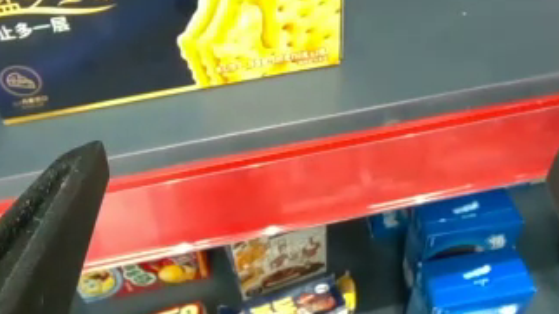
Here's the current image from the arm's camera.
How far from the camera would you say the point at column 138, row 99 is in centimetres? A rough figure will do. 26
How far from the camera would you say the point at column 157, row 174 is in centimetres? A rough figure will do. 24
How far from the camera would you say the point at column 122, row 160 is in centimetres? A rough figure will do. 24
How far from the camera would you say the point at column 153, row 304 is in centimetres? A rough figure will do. 63
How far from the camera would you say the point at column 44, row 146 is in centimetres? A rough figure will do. 24
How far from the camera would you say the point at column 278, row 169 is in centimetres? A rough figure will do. 24
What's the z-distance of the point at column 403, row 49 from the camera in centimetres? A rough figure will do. 28
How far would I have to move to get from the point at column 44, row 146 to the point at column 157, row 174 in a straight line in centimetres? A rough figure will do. 5
